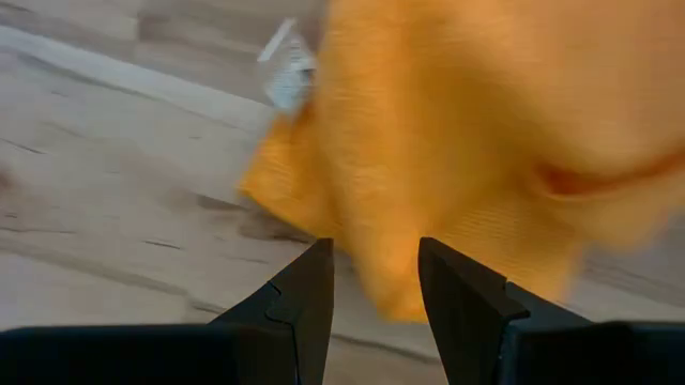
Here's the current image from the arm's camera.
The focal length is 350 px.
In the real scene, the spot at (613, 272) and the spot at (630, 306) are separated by 20 mm, point to point.
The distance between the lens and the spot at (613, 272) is 155 mm.
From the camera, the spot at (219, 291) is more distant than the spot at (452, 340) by 76 mm.
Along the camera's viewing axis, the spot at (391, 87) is 116 mm out.
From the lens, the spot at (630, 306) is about 158 mm away.
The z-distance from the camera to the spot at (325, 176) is 139 mm.
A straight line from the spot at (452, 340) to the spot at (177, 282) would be 128 mm long.
